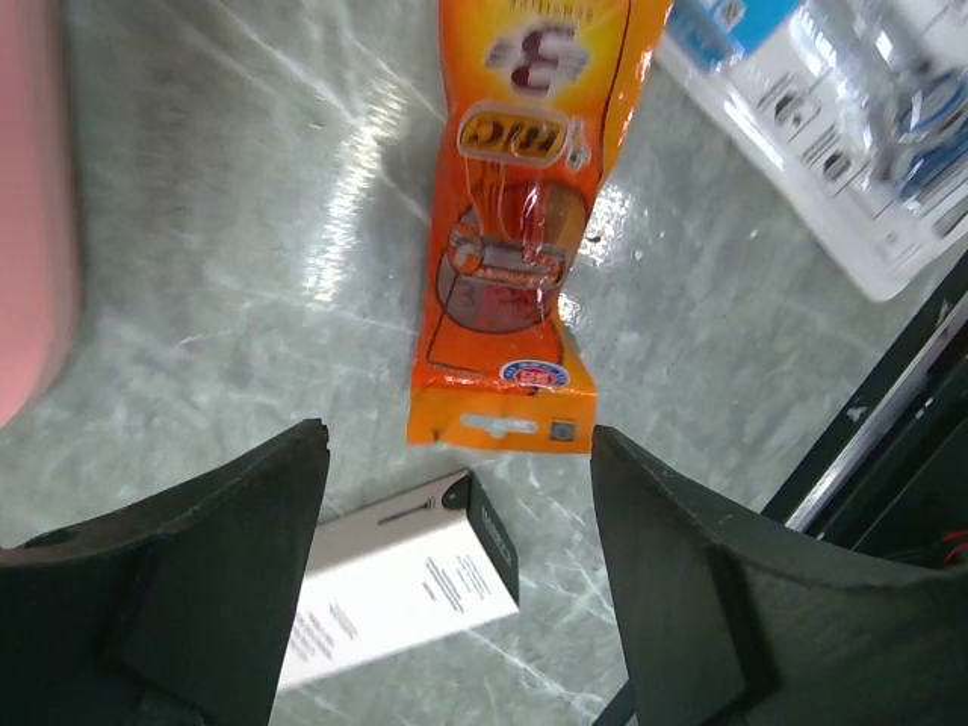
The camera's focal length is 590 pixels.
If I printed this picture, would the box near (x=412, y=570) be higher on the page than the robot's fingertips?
No.
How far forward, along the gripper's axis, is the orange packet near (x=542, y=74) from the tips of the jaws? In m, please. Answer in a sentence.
Moving straight along its axis, the tool tip reaches the level of the orange packet near (x=542, y=74) after 0.088 metres.
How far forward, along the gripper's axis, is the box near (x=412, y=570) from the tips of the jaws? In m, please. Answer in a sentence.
Moving straight along its axis, the tool tip reaches the level of the box near (x=412, y=570) after 0.009 metres.
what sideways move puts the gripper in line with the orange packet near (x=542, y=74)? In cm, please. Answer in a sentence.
Lining my fingers up with the orange packet near (x=542, y=74) takes a sideways move of 2.2 centimetres right.
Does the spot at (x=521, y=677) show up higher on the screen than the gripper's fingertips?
No.
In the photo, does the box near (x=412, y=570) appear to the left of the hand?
Yes.
